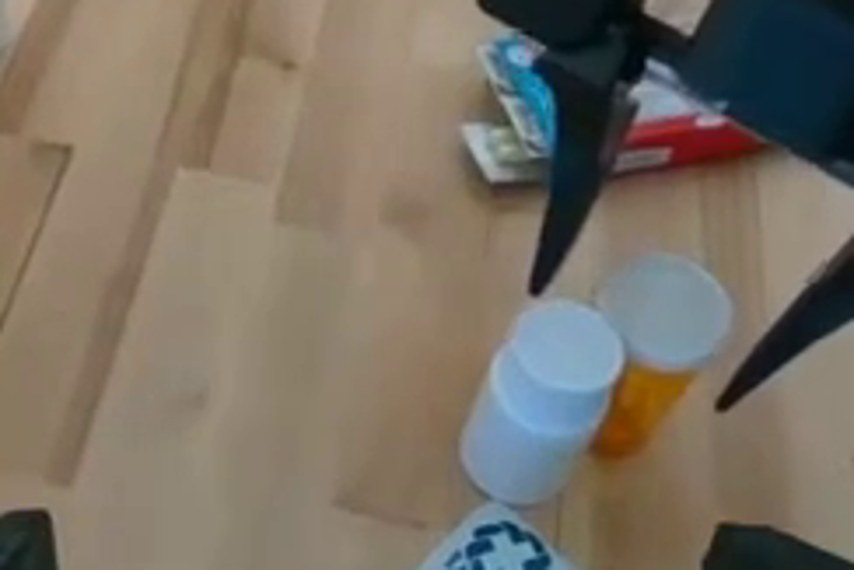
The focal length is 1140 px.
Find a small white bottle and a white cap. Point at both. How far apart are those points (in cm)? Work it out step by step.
Small white bottle: at (551, 386), depth: about 36.3 cm
White cap: at (666, 302), depth: about 39.1 cm
Gap in the image plane: about 5.5 cm
Depth gap = 39.1 - 36.3 = 2.8 cm
Straight-line distance = sqrt(gap in the image plane^2 + depth gap^2) = sqrt(5.5^2 + 2.8^2) = 6.2 cm
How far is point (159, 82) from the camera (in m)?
0.528
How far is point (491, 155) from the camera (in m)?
0.507
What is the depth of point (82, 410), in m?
0.425
